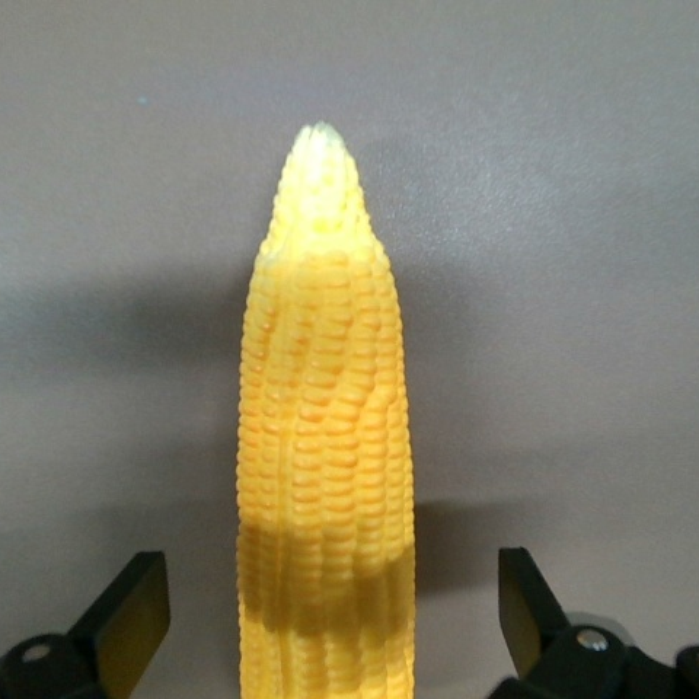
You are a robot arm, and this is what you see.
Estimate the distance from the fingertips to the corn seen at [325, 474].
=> about 0.039 meters
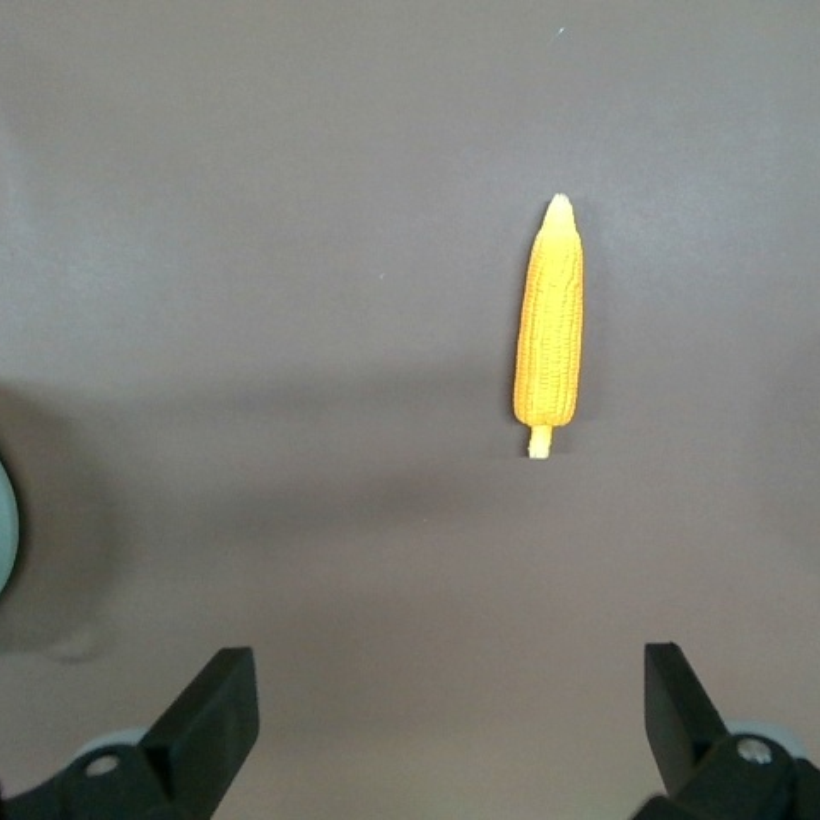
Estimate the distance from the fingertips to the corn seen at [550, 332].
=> about 0.374 meters
